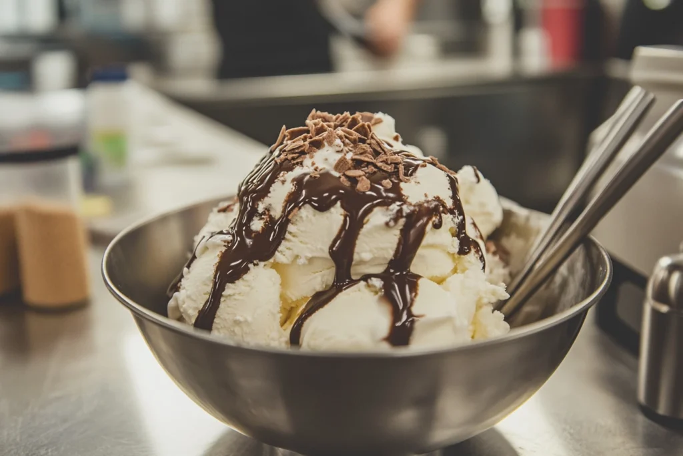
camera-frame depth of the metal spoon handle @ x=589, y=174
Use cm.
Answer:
about 39.8cm
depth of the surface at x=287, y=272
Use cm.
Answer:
about 37.4cm
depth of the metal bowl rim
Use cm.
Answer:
about 30.7cm
